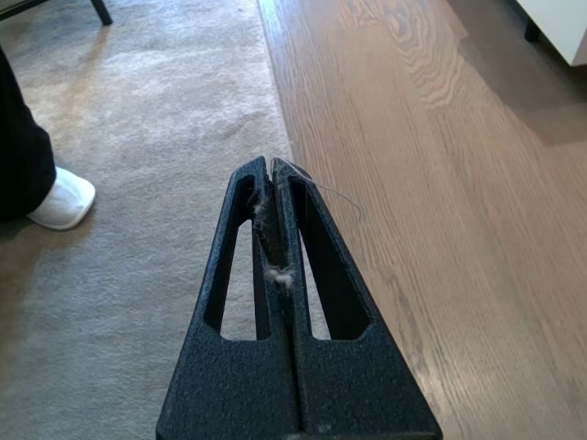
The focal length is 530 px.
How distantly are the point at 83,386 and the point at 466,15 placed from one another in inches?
42.69

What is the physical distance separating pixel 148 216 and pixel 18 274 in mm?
245

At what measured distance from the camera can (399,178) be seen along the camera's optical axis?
958mm

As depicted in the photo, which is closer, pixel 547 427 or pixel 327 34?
pixel 547 427

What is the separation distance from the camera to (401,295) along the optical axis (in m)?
0.83

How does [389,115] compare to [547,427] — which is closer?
[547,427]

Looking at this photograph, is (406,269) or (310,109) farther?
(310,109)

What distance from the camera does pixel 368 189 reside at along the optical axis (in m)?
0.95

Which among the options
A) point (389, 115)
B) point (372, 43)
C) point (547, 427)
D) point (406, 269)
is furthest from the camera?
point (372, 43)

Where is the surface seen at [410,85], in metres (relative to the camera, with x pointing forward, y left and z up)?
(1.097, -0.229, 0.269)

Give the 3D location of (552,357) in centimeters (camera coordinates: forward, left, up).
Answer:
(76.0, -33.8, -18.2)

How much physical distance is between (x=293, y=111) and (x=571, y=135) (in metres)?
0.49

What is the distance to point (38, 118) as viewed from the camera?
1.09m

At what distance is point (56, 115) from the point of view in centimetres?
111.3

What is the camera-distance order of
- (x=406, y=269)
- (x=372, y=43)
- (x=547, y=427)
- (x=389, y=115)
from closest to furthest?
(x=547, y=427) < (x=406, y=269) < (x=389, y=115) < (x=372, y=43)

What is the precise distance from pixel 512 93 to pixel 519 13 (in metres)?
0.27

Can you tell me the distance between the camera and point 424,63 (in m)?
1.13

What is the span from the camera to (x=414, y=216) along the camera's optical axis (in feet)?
2.98

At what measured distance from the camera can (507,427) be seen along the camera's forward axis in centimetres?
71.0

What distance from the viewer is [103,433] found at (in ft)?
2.34

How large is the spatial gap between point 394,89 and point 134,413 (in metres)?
0.77

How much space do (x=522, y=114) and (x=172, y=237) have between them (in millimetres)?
674

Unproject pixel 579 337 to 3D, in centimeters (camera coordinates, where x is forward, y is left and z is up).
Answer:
(77.5, -37.9, -15.7)
